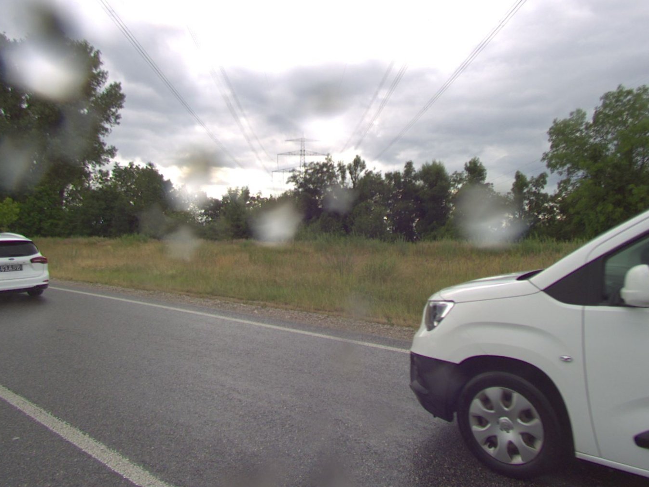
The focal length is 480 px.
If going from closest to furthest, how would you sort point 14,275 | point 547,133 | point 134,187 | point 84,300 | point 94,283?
point 14,275, point 84,300, point 94,283, point 547,133, point 134,187

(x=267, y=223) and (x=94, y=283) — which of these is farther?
(x=267, y=223)

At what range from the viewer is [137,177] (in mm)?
59473

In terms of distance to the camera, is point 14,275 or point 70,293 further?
point 70,293

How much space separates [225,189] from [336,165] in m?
18.1

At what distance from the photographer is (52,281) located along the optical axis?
924cm

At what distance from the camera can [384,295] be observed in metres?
11.5

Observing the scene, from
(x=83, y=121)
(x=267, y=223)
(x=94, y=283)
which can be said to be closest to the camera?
(x=94, y=283)

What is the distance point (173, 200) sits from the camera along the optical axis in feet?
202

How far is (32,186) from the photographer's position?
209ft

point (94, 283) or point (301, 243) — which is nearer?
point (94, 283)

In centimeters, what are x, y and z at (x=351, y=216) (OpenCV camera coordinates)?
(282, -282, 5193)

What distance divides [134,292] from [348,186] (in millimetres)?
42315

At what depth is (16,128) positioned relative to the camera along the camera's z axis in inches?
2645

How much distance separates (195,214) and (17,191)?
2437 cm

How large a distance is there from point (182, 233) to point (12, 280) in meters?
45.6

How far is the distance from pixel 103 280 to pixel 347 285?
809cm

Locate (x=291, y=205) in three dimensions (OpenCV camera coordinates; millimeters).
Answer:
(-4415, -4851, 62410)

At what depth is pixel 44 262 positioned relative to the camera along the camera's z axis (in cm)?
910

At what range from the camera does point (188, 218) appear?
5387 centimetres

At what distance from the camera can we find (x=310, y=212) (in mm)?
56196

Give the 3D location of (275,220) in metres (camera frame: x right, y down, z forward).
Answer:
(-6.11, -2.83, 59.51)

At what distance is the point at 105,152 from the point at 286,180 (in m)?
40.1
